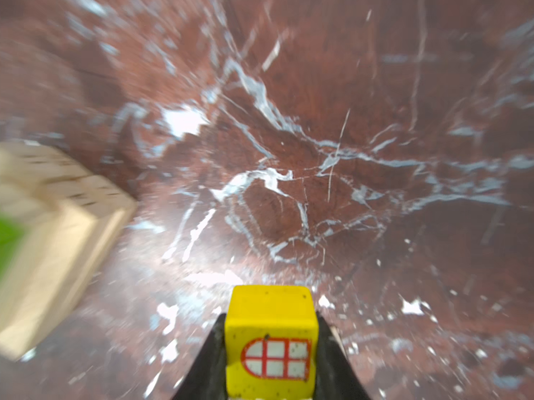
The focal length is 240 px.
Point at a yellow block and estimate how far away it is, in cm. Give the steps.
Location: (272, 326)
Edge pixels: (225, 342), (317, 342)
Span in pixels = 317 - 225 = 92 px
Actual span: about 2.9 cm
Depth = focal length * actual span / span in pixels = 240 * 2.9 / 92 = 7.6 cm
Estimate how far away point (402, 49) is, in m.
0.117
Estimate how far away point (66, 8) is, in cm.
11.4
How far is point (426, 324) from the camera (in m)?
0.140
